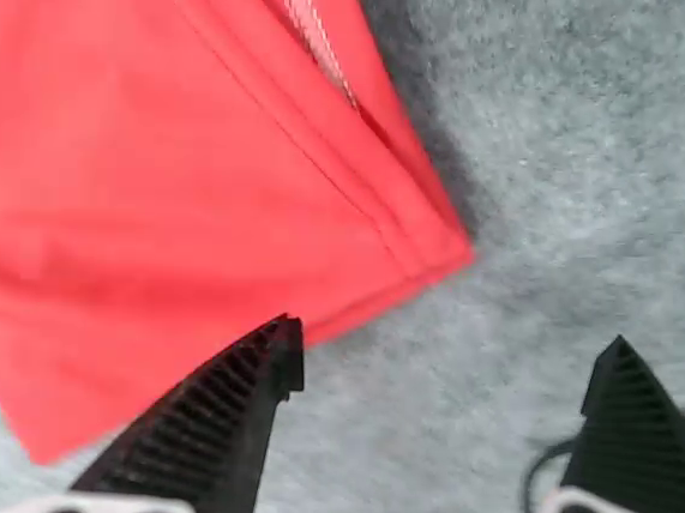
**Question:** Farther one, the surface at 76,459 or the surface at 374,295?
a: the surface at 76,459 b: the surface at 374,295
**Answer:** a: the surface at 76,459

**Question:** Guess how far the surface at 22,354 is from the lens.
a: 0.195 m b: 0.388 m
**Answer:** a: 0.195 m

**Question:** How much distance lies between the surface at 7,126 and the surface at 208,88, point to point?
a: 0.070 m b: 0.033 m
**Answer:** a: 0.070 m

